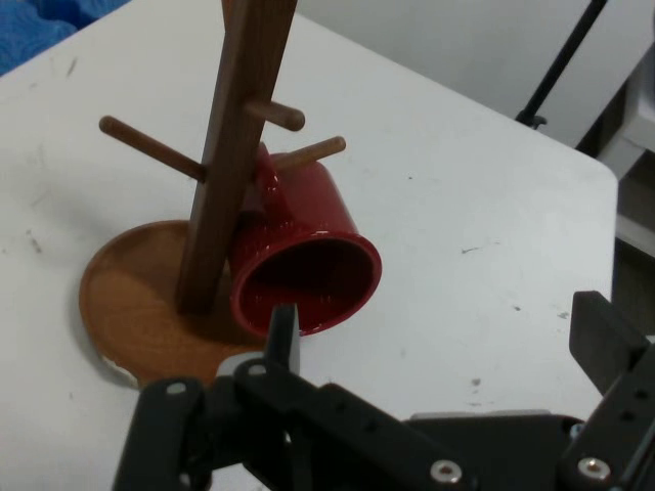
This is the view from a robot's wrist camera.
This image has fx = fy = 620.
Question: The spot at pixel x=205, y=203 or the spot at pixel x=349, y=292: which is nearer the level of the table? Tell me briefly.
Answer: The spot at pixel x=349, y=292 is lower.

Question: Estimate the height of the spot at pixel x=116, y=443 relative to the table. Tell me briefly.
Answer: Its height is 0.0 inches.

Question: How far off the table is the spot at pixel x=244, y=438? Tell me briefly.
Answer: It's 10.1 inches up.

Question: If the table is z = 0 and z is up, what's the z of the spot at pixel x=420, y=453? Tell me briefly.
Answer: It's 11.7 inches up.

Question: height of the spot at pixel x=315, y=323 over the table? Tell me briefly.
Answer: Its height is 1.9 inches.

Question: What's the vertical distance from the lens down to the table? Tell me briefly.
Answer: It's 15.1 inches up.

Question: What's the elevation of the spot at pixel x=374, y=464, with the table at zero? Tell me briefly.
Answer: Its height is 11.6 inches.

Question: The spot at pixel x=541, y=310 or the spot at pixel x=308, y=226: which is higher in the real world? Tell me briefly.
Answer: The spot at pixel x=308, y=226 is higher.

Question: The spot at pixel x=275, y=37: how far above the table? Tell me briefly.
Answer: Its height is 9.3 inches.

